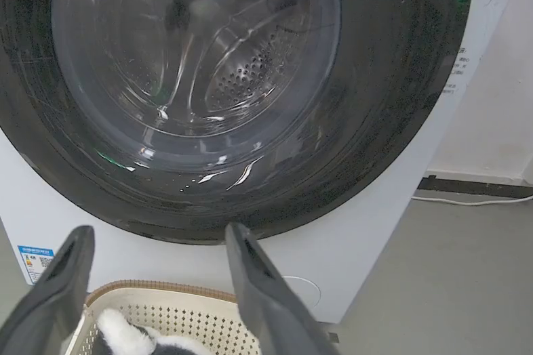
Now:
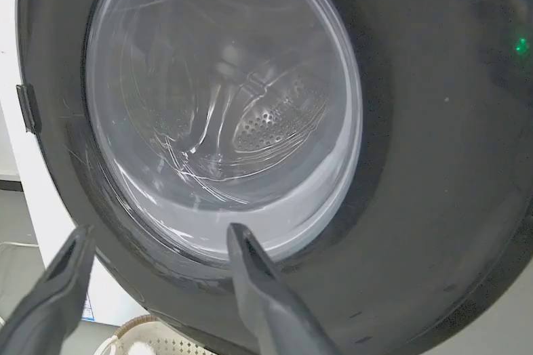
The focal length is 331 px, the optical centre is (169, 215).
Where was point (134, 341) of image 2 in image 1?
[104, 308]
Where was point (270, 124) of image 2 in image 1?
[244, 81]
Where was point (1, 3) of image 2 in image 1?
out of view
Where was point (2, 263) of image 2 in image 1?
out of view
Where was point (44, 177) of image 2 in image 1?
out of view
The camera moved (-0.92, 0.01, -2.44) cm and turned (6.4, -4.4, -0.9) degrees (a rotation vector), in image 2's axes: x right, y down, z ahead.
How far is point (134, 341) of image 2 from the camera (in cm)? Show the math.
In image 1: (104, 308)
Lens distortion: small
With the camera's turn undone = (104, 308) rotated by (-6.4, 4.4, 0.9) degrees = (126, 347)
Parallax in x = 126 - 134 = -8 px, too small to triangulate
Depth ≈ 51.9 cm
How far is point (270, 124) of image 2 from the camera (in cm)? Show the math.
In image 1: (244, 81)
Lens distortion: small
With the camera's turn undone = (244, 81) rotated by (-6.4, 4.4, 0.9) degrees = (270, 121)
Parallax in y = 121 - 124 = -3 px, too small to triangulate
Depth ≈ 42.6 cm
